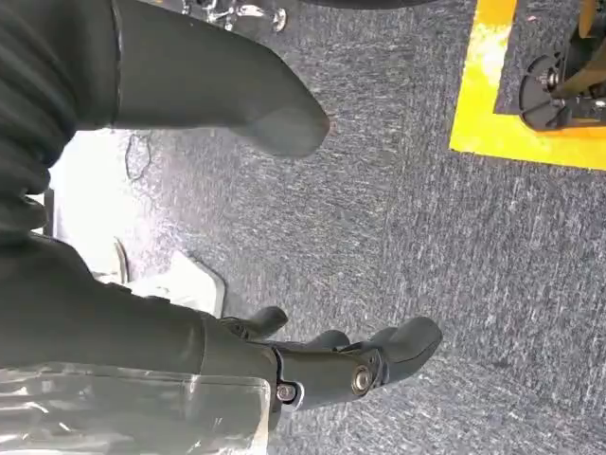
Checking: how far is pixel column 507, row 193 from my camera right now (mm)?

537mm

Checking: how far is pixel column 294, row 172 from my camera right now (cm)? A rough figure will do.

87cm

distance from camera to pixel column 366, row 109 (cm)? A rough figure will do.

72cm

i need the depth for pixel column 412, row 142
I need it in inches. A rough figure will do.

26in

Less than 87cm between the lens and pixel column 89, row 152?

nope

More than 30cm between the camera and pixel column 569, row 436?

yep

